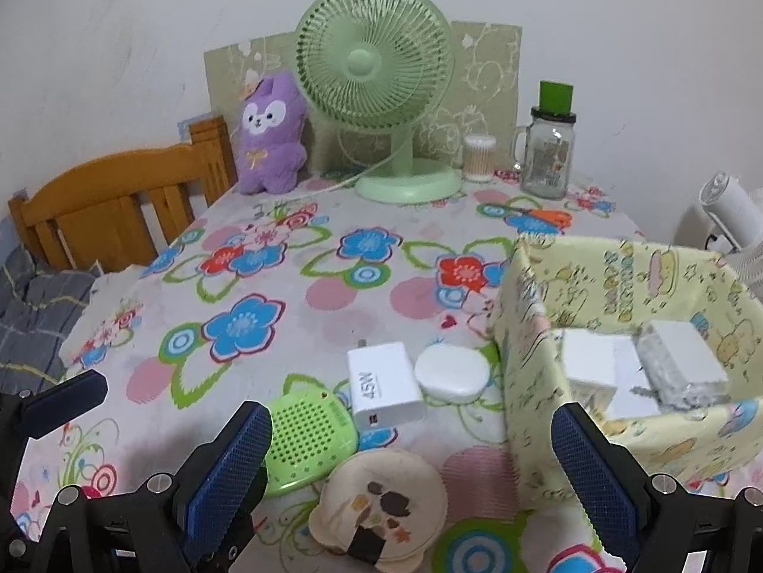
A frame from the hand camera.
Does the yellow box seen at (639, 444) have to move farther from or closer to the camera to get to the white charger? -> farther
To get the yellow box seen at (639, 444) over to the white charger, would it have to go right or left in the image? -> left
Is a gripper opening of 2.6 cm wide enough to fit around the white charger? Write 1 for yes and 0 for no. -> 0
